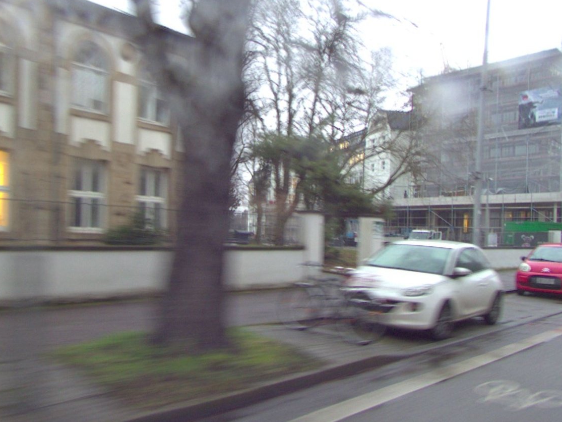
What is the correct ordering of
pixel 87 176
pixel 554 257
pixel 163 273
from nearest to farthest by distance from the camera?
1. pixel 163 273
2. pixel 554 257
3. pixel 87 176

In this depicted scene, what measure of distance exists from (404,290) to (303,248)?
5296mm

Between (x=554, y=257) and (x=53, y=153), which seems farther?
(x=554, y=257)

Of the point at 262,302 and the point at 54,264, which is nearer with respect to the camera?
the point at 54,264

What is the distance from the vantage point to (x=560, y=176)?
5648cm

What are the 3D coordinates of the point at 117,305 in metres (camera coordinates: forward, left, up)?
(8.42, 2.88, -1.59)

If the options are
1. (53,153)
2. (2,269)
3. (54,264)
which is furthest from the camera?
(53,153)

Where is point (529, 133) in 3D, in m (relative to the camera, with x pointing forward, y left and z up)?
(58.86, -26.18, 7.87)

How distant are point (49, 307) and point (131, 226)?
2221 millimetres

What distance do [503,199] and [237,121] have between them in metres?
56.1

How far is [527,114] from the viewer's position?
59.0 meters

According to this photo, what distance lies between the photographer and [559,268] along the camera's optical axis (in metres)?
14.7

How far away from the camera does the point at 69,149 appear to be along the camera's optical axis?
47.5 feet

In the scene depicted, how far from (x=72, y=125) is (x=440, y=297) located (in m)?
11.6

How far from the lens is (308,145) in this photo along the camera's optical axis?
22198 mm

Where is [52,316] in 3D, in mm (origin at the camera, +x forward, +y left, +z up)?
(7434, 3620, -1600)

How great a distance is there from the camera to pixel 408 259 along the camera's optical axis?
10.2 m

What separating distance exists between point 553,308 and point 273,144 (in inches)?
509

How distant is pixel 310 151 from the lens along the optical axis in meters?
22.7

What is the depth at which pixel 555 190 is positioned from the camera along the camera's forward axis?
5350 centimetres

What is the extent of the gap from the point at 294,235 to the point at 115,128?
6928mm

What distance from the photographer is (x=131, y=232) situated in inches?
368

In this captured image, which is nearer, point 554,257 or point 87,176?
point 554,257
